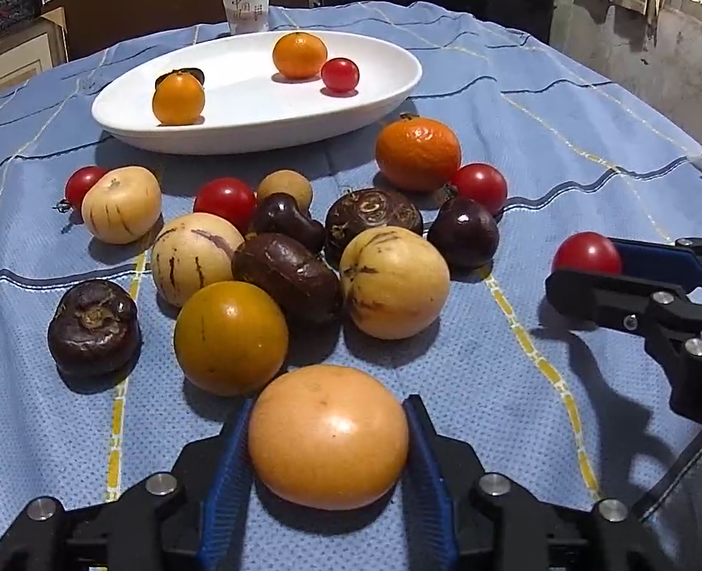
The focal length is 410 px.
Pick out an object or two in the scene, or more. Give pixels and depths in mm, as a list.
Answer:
- red tomato [588, 254]: 138 mm
- pale orange round fruit [329, 437]: 95 mm
- blue tablecloth [466, 347]: 151 mm

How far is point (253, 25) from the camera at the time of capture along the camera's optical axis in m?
0.479

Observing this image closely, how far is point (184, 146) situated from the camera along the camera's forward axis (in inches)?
8.25

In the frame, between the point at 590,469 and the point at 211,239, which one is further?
the point at 211,239

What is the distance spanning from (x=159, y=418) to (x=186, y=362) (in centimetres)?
3.0

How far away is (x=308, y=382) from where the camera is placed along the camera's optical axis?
4.20 inches

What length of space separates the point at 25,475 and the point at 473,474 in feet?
0.479

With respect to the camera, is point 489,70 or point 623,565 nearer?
point 623,565

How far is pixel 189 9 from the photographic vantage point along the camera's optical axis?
1.038 metres

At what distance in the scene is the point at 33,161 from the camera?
0.257 metres

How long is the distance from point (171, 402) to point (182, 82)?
0.706 ft

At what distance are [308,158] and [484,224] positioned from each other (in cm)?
12.2

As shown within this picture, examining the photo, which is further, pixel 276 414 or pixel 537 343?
pixel 537 343

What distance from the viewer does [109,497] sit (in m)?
0.103

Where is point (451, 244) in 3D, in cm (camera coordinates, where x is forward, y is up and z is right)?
(17.0, 1.7, 4.2)

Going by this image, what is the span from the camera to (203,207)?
0.571 feet

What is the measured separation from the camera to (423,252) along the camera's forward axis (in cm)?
13.6

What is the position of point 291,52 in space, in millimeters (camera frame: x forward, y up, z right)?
(304, 196, -47)
